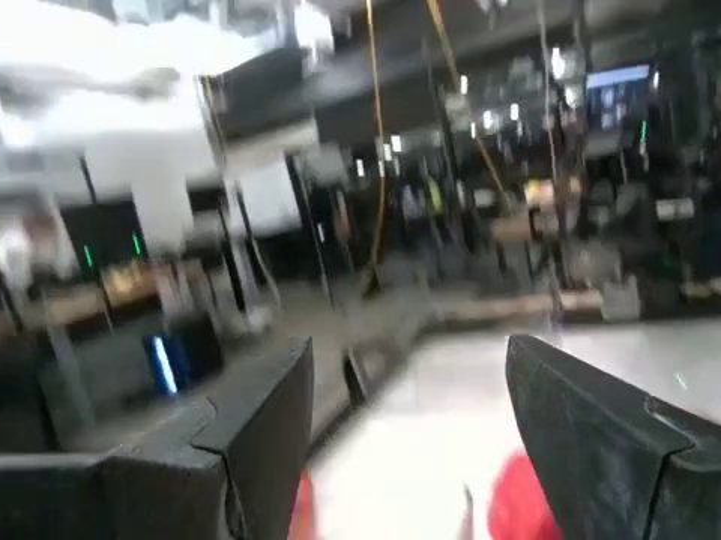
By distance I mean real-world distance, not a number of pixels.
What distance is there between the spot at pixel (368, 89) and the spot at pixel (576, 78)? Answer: 5.7ft
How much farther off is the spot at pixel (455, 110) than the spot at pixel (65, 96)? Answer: 1.9ft
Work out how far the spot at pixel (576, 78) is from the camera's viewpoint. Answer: 12.5ft
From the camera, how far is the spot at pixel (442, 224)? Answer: 14.5ft
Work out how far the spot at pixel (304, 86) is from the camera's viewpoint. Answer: 14.8ft
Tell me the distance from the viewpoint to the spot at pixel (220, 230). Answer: 13.6ft
